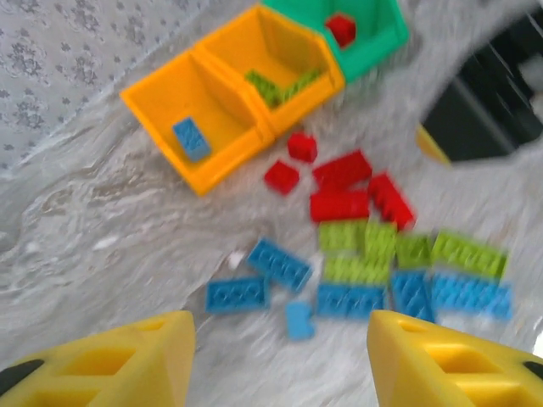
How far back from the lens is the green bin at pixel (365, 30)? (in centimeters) Roughly 50.5 cm from the viewpoint.
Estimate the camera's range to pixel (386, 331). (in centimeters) Somewhere near 7.8 cm.
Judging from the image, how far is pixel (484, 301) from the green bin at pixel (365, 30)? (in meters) 0.413 m
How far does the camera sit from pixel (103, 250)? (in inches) I'd estimate 16.4 in.
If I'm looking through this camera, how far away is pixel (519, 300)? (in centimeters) The depth is 30.4 cm.
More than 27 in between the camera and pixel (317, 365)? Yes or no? no
